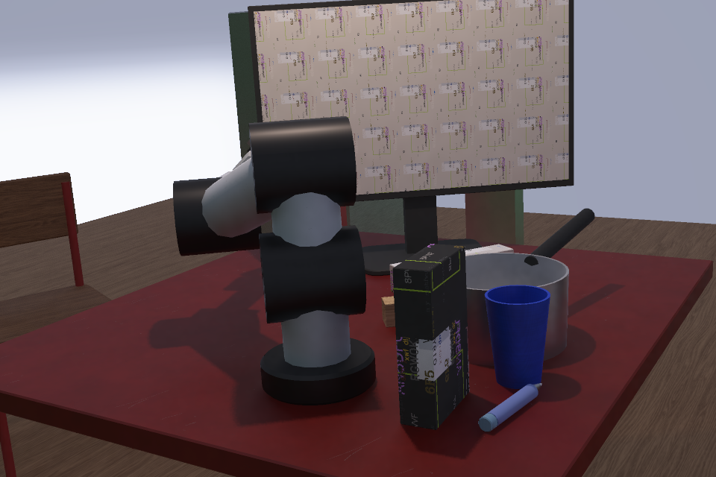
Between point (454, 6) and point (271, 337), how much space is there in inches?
24.89

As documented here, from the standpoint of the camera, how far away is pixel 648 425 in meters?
2.706

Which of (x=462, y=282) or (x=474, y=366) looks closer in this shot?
(x=462, y=282)

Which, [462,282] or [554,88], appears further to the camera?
[554,88]

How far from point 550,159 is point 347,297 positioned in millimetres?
674

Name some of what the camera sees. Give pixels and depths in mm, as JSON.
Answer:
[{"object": "cup", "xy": [517, 332], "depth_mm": 938}, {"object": "monitor", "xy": [426, 96], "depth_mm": 1445}]

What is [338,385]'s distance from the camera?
3.107 ft

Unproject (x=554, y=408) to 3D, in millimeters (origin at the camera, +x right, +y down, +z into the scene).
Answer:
(207, 179, 909)

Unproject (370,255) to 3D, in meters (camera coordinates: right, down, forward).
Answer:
(0.022, 0.030, 1.522)

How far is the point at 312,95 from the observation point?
1.429m

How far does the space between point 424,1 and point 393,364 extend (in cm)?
65.0

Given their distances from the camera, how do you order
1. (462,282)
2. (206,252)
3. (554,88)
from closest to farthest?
(462,282), (206,252), (554,88)

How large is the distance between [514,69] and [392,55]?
207 millimetres

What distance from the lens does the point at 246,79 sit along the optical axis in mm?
2982

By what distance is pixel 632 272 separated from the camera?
1.365m

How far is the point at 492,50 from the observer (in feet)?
4.711

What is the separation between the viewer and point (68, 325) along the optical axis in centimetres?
127.3

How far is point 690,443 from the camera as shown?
101.37 inches
